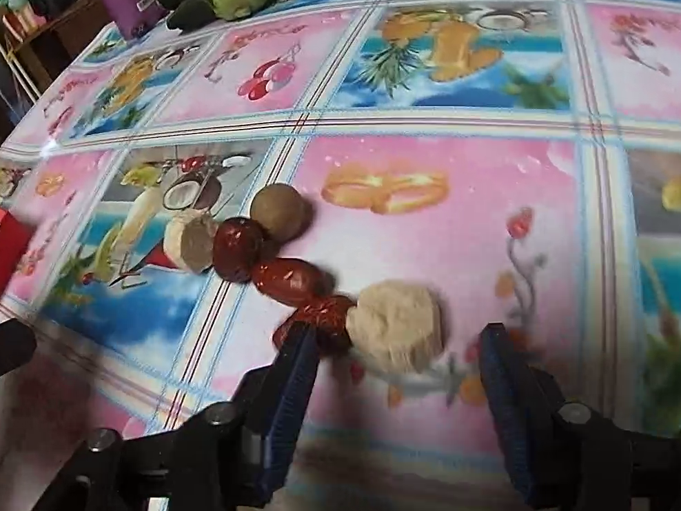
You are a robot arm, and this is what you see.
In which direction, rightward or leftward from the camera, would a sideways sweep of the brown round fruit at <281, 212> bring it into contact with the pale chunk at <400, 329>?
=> rightward
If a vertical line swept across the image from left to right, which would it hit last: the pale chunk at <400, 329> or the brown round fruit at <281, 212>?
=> the pale chunk
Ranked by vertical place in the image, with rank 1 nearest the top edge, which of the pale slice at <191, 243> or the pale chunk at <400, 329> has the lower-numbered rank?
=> the pale slice
